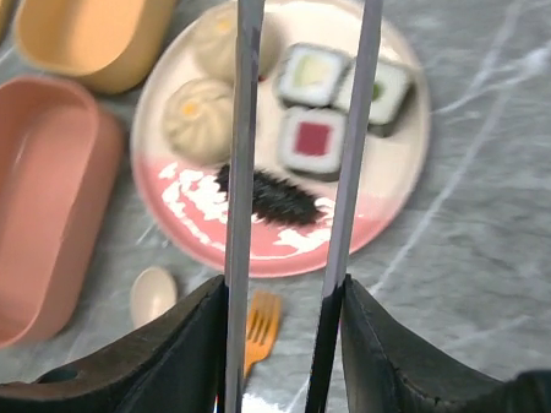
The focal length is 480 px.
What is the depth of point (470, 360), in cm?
29.6
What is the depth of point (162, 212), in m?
0.341
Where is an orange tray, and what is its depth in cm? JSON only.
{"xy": [101, 0], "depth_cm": 39.0}
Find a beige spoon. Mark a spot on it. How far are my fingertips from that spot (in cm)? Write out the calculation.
Where the fingertips would meet: pixel (282, 288), depth ≈ 14.9 cm
Beige spoon: pixel (153, 295), depth ≈ 33.4 cm
Ahead = object depth - fingertip depth = 33.4 - 14.9 = 18.5 cm
Right of the fingertips ≈ -9.6 cm
Down from the fingertips ≈ 2.8 cm
Distance = √(ahead² + right² + down²) = √(18.5² + (-9.6)² + 2.8²) = 21.0 cm
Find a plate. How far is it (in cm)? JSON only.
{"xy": [412, 170], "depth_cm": 30.8}
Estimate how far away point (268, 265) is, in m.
0.321
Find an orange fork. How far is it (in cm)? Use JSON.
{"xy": [262, 336], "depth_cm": 32.1}
